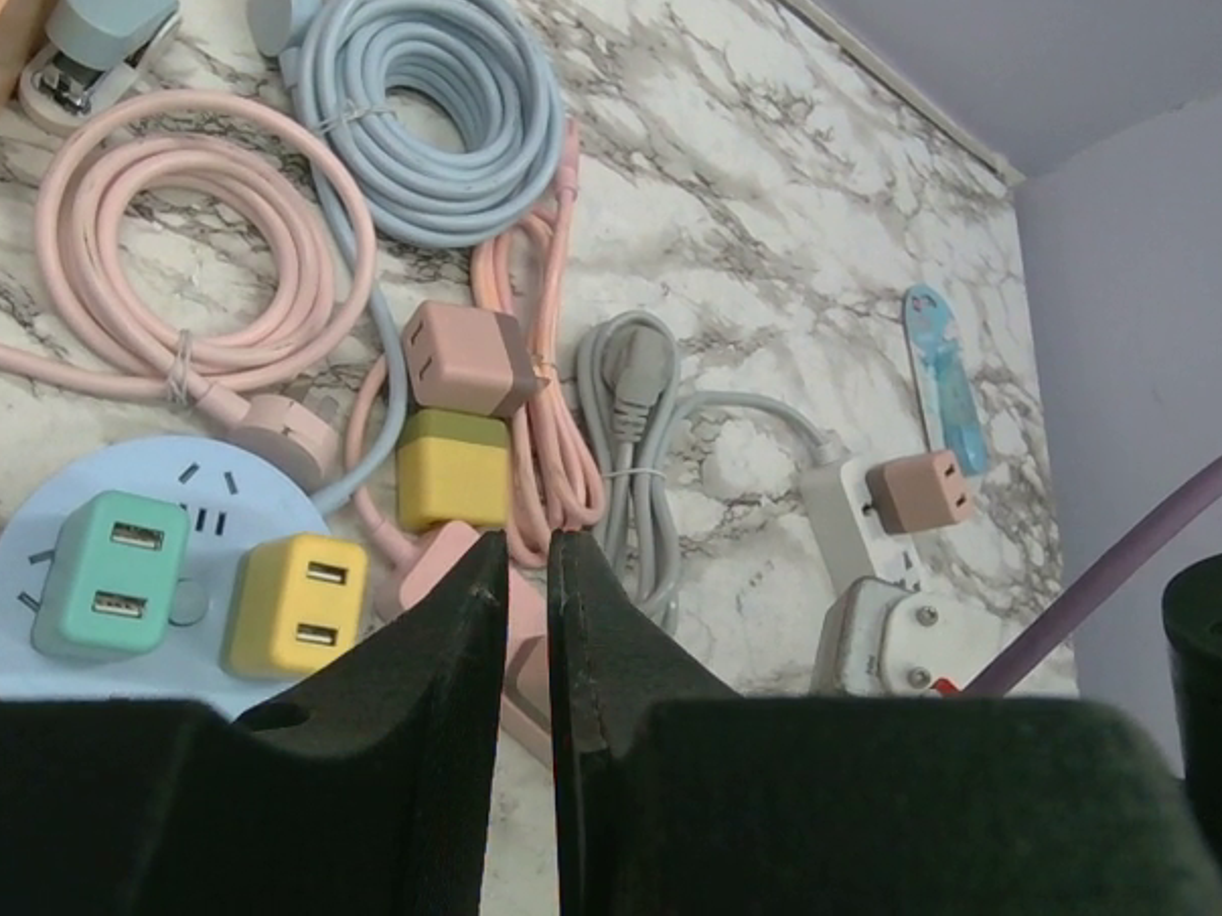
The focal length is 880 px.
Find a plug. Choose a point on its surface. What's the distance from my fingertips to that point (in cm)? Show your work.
Where the fingertips would meet: at (530, 550), depth ≈ 14.9 cm
Plug: at (114, 572), depth ≈ 22.2 cm
Forward = object depth - fingertip depth = 22.2 - 14.9 = 7.3 cm
Right of the fingertips ≈ -10.9 cm
Down from the fingertips ≈ 1.5 cm
Distance = sqrt(forward^2 + right^2 + down^2) = sqrt(7.3^2 + (-10.9)^2 + 1.5^2) = 13.2 cm
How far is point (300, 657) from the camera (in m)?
0.246
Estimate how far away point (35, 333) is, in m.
0.291
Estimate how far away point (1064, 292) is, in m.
0.827
